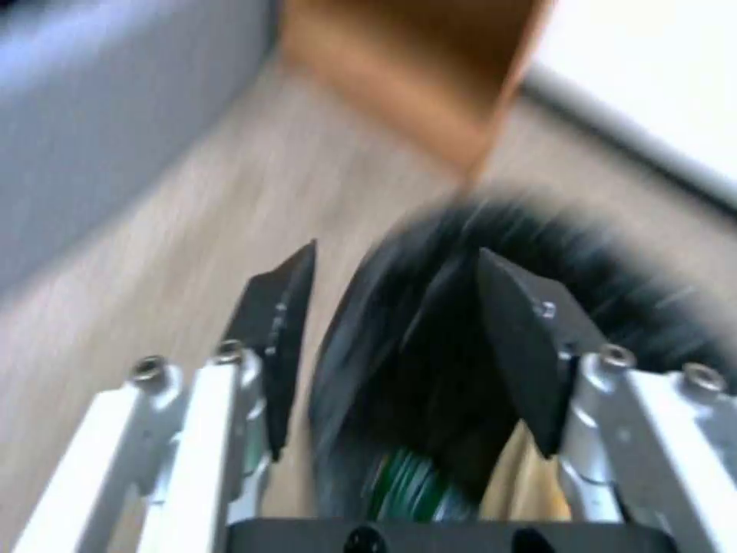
**Question:** I want the one farther from the camera, the spot at pixel 406,85 or the spot at pixel 24,100.
**Answer:** the spot at pixel 406,85

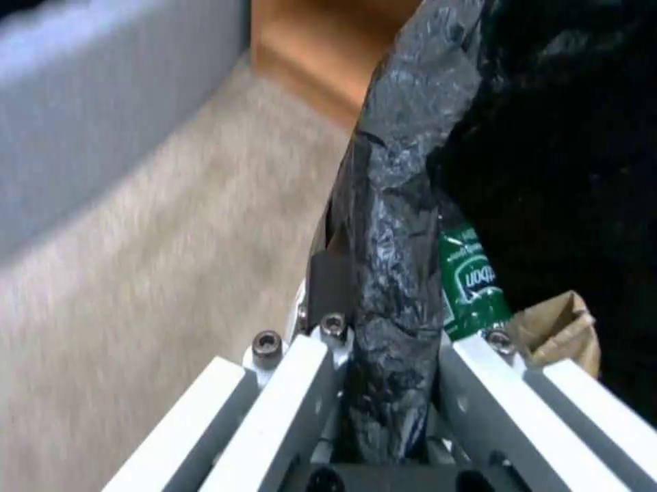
**Question:** I want the one farther from the camera, the spot at pixel 562,444 or the spot at pixel 20,212.
**Answer:** the spot at pixel 20,212

